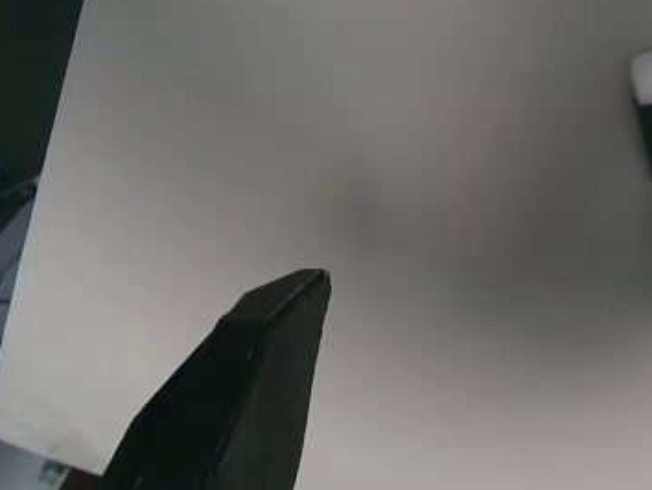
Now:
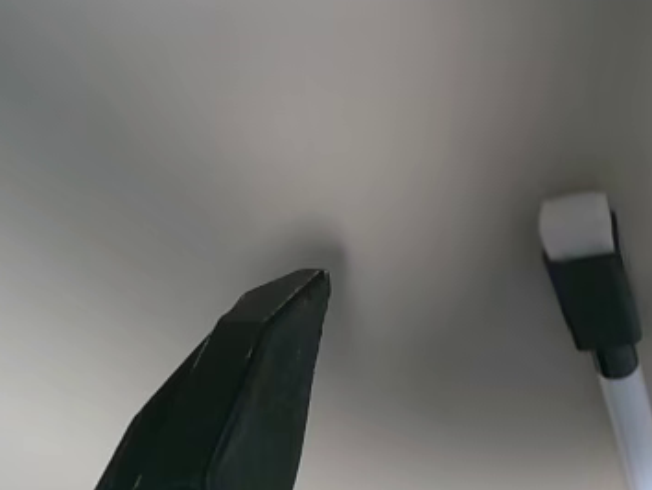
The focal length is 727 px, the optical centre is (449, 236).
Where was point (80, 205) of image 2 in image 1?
[242, 69]
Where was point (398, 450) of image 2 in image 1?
[491, 304]
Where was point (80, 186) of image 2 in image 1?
[245, 51]
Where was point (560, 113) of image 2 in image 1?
out of view
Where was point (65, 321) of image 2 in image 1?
[215, 182]
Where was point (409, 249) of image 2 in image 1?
[518, 102]
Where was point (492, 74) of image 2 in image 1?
out of view
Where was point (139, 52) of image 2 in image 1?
out of view
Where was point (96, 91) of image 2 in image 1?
out of view
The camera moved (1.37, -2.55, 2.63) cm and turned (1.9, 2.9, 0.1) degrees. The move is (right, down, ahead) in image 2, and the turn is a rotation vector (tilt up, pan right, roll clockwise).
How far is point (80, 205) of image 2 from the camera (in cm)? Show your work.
Match in image 1: (242, 69)
Lens distortion: small
With the camera's turn undone = (242, 69) rotated by (-1.9, -2.9, -0.1) degrees = (203, 92)
Disparity in x = 203 - 80 = 123 px
Pixels from centre = 203 - 449 = -246 px
Depth = (focal length · move right - pixels from centre · move ahead) / disparity = (727 · 1.37 - (-246) · 2.63) / 123 = (995.99 - (-646.98)) / 123 = 1642.97 / 123 = 13.4 cm
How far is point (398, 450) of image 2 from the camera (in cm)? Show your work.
Match in image 1: (491, 304)
Lens distortion: small
With the camera's turn undone = (491, 304) rotated by (-1.9, -2.9, -0.1) degrees = (454, 328)
Disparity in y = 328 - 450 = -122 px
Pixels from centre = 328 - 236 = 92 px
Depth = (focal length · move down - pixels from centre · move ahead) / disparity = (727 · (-2.55) - 92 · 2.63) / (-122) = (-1853.85 - 241.96) / (-122) = -2095.81 / (-122) = 17.2 cm
